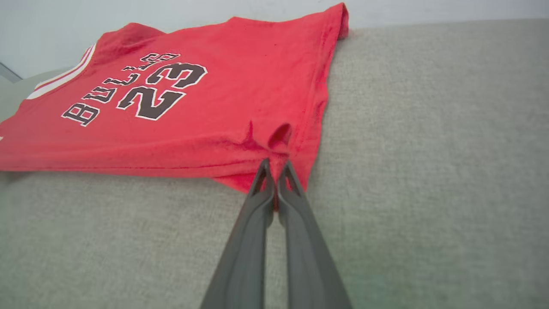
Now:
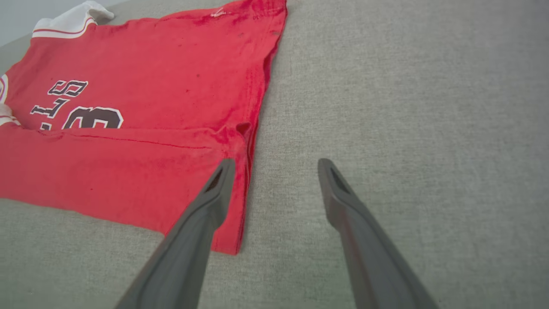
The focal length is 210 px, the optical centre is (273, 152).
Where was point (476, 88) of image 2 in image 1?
out of view
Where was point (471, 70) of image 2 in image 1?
out of view
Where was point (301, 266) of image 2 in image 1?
out of view
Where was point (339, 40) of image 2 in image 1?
[423, 183]
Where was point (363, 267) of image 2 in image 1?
on the gripper
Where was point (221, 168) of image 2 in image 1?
on the gripper
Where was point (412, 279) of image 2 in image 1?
on the gripper
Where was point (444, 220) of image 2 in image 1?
out of view
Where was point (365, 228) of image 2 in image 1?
on the gripper
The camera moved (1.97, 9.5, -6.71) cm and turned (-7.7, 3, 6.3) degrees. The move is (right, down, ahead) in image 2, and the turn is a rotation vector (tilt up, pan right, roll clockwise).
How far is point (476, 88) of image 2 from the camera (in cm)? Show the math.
Same point in image 1: out of view, so can't triangulate
Depth by eye ≈ 15.1 cm
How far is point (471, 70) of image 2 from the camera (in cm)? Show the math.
Same point in image 1: out of view, so can't triangulate
Depth by eye ≈ 15.8 cm
